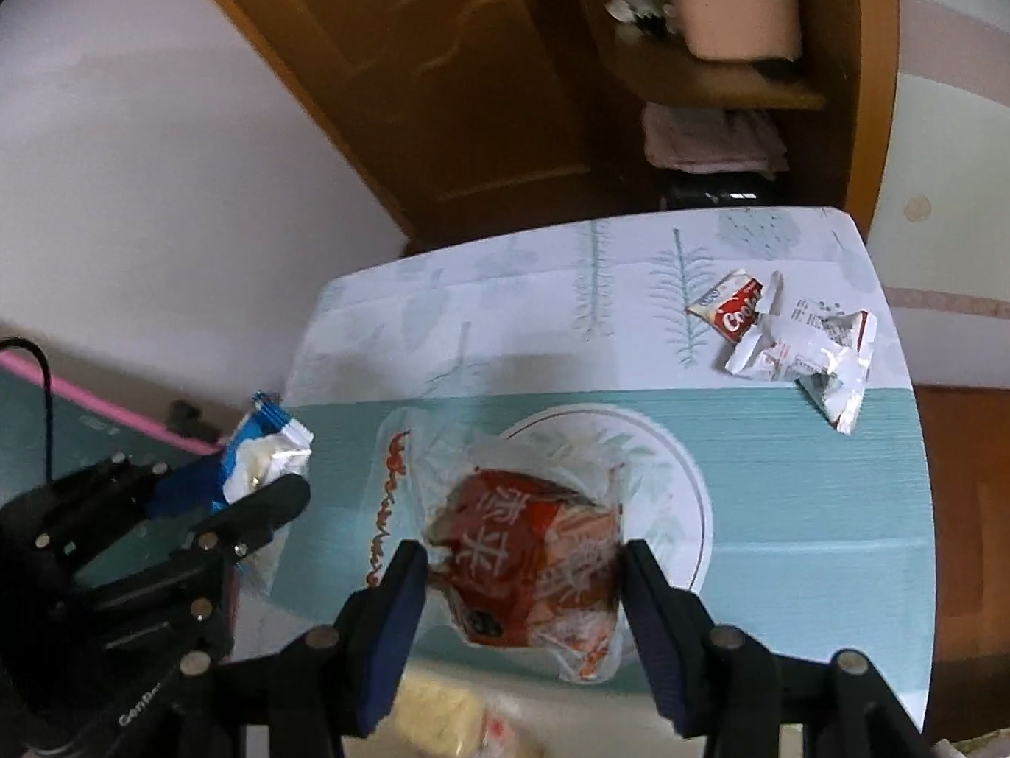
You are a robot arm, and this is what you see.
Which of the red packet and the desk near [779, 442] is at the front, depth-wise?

The red packet

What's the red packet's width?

5.4 cm

